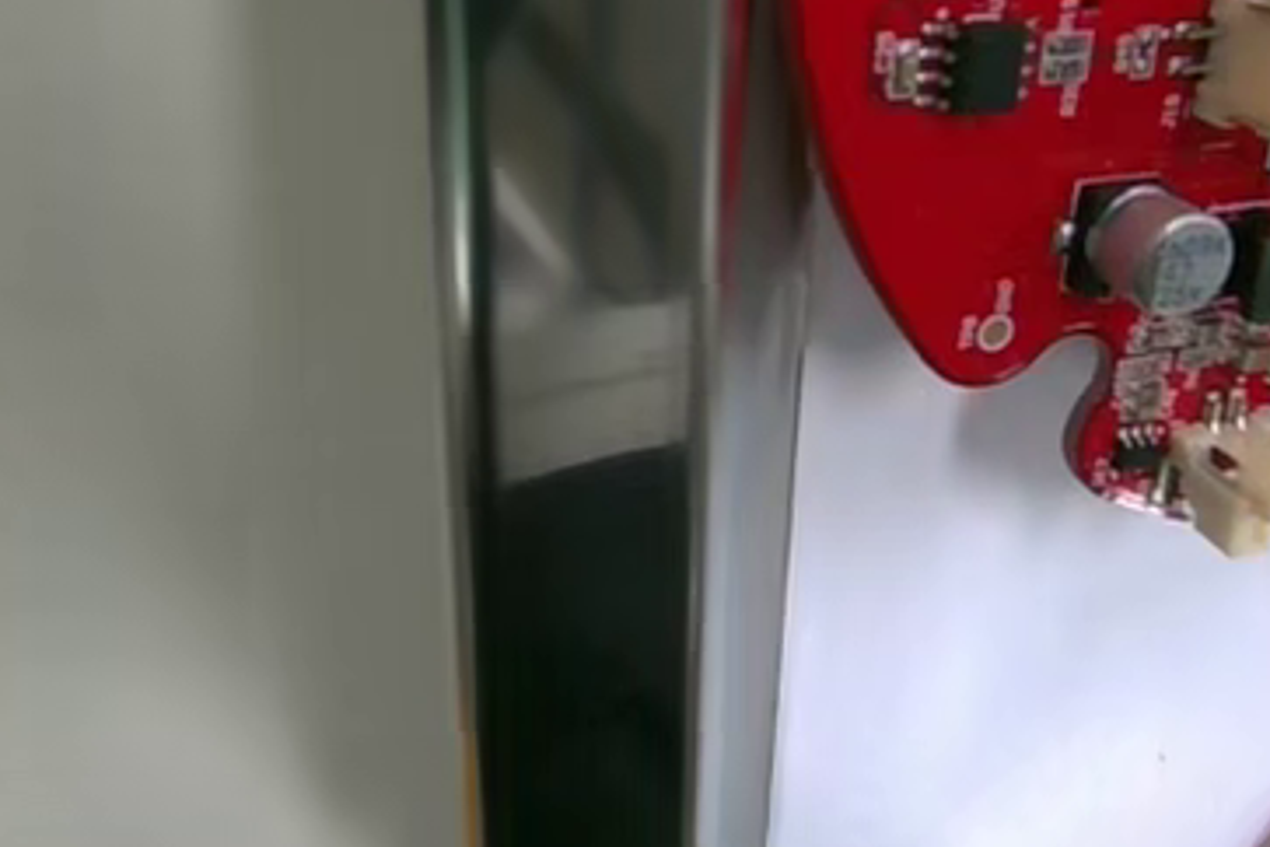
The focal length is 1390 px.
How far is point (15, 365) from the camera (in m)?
0.109
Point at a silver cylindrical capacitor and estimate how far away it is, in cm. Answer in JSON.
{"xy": [1152, 250], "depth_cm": 10.5}
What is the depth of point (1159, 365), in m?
0.118
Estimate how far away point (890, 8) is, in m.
0.098
